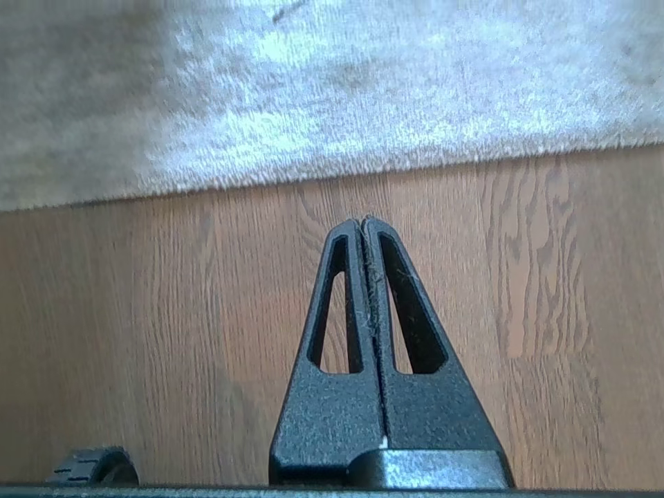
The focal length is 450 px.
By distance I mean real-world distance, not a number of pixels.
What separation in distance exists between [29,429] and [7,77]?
50.3cm

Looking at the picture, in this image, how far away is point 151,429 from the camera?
0.598 meters

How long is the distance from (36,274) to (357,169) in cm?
47.7

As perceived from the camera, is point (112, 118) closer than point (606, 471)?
No

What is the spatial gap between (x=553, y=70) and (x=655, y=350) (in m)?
0.396

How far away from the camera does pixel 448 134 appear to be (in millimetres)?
611

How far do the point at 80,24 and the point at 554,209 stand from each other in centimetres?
72.1

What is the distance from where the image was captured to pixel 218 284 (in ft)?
2.008

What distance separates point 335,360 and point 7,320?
46.7 cm

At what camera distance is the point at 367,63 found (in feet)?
2.044

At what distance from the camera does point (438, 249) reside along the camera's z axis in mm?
601

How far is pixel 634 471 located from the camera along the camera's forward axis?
0.565 meters

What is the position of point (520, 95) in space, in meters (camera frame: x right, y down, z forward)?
(0.258, -0.210, 0.613)

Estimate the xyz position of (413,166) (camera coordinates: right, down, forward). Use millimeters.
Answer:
(110, -112, 609)

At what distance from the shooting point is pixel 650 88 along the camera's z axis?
610mm

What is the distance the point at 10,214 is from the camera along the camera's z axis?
2.065 ft

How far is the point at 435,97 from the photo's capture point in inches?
24.23

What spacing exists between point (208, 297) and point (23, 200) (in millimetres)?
301

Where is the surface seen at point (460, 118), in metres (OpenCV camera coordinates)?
(0.175, -0.178, 0.612)
